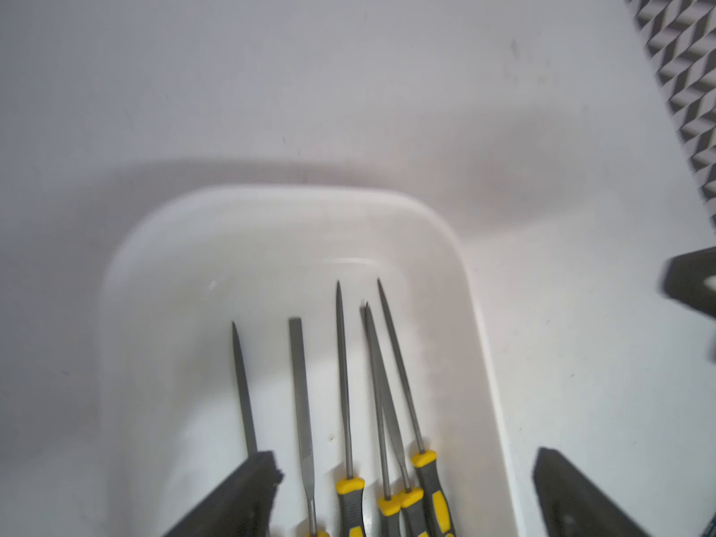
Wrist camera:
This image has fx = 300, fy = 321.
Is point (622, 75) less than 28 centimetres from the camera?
No
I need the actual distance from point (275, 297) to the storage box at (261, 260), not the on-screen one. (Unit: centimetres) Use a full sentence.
The real-world distance between point (275, 297) and the storage box at (261, 260) is approximately 2.4 centimetres.
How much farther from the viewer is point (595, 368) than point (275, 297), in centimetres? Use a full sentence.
Measured from the camera, point (595, 368) sits behind point (275, 297) by 7.8 centimetres.
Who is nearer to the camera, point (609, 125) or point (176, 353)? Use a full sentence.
Between point (609, 125) and point (176, 353), the one that comes first in depth is point (176, 353).
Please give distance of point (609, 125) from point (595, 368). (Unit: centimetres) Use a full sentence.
Point (595, 368) lies at a distance from point (609, 125) of about 31.3 centimetres.
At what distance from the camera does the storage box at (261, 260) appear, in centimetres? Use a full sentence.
In this image, the depth of the storage box at (261, 260) is roughly 20.3 centimetres.
